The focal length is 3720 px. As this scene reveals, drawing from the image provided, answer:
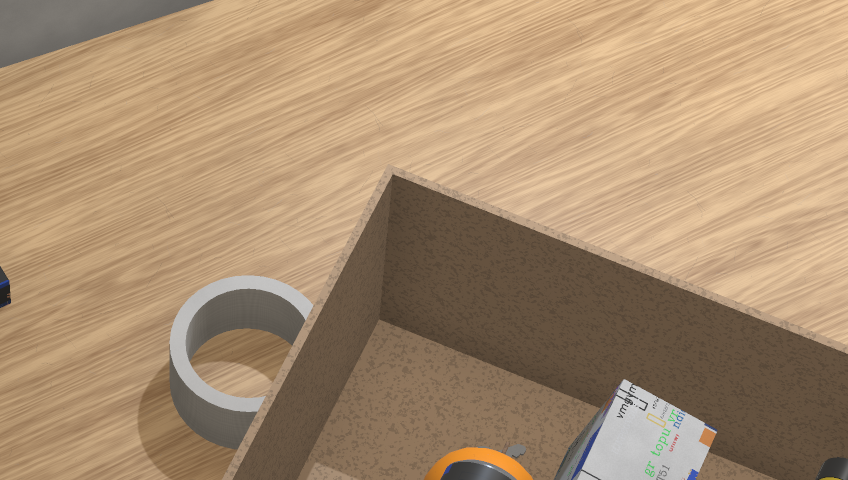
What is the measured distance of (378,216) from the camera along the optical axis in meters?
2.169

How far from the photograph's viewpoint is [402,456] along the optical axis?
2.254 m

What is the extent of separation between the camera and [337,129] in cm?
237.9

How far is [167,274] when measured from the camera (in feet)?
7.596

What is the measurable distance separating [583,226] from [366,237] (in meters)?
0.235

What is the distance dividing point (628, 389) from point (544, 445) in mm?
124

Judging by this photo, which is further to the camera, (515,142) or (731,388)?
(515,142)

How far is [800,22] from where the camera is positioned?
8.019 feet

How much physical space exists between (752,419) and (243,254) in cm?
34.2

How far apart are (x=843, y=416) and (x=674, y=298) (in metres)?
0.125

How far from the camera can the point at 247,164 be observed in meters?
2.361

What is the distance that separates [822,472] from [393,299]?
0.293m

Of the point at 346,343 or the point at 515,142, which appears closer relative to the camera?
the point at 346,343

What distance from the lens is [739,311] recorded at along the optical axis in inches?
83.73

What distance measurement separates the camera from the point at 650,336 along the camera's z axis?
7.179 ft

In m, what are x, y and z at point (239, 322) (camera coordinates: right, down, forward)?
(-0.114, 0.051, 2.291)

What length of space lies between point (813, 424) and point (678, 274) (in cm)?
18.3

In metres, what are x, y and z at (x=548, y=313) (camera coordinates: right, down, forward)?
(0.074, 0.044, 2.215)

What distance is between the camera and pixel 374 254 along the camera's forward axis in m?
2.204

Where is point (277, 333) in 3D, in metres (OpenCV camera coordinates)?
(-0.090, 0.058, 2.294)

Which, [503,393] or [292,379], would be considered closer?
[292,379]
